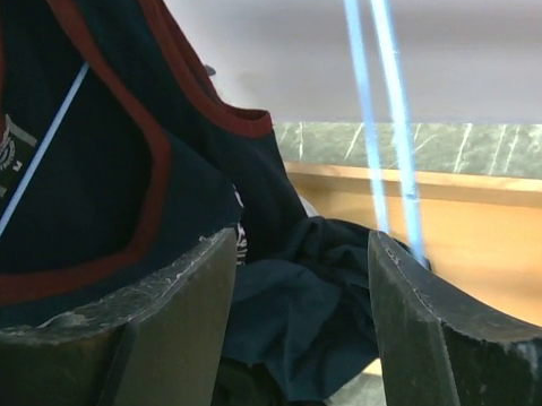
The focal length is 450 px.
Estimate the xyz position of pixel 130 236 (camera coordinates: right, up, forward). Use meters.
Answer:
(-0.110, -0.026, 0.363)

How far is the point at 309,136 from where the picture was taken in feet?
2.12

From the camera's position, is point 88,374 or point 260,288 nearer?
point 88,374

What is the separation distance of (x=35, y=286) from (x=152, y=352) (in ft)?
0.74

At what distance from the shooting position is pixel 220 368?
51.3 cm

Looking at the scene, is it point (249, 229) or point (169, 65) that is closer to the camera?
point (169, 65)

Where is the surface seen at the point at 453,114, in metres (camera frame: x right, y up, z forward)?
(0.248, 0.121, 0.580)

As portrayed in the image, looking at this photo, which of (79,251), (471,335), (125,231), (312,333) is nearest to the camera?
(471,335)

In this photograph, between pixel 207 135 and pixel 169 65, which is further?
pixel 207 135

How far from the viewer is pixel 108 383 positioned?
0.07m

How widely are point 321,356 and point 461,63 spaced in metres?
0.36

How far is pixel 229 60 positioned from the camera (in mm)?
566

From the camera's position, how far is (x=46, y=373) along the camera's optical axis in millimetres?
52

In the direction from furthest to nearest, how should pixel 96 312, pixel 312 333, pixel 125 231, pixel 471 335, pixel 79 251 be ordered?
1. pixel 312 333
2. pixel 125 231
3. pixel 79 251
4. pixel 96 312
5. pixel 471 335

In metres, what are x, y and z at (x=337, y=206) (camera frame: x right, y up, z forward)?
(0.088, -0.004, 0.575)

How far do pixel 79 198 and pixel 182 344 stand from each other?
0.822 ft

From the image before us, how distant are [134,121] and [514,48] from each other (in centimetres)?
40.3

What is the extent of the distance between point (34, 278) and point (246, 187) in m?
0.20

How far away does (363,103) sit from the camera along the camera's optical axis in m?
0.59

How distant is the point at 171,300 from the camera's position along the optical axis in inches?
3.52

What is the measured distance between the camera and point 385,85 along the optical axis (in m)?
0.55

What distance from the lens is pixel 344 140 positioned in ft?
2.06

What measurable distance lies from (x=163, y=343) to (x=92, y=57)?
242 millimetres
